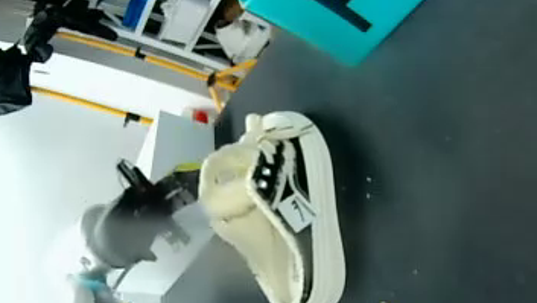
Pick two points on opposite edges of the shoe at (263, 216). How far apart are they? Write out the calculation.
Real size: about 12.7 cm
Edges: (212, 224), (336, 207)
Size in the image = sqrt((336 - 212)^2 + (224 - 207)^2) = 125 px
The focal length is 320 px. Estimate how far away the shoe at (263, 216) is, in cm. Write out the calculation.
Distance = focal length * real size / size in the image = 320 * 12.7 / 125 = 32.5 cm
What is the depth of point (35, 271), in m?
1.369
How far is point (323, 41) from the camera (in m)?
0.324
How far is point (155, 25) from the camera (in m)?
2.232
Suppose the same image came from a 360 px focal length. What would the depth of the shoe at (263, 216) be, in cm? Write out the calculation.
Distance = focal length * real size / size in the image = 360 * 12.7 / 125 = 36.6 cm
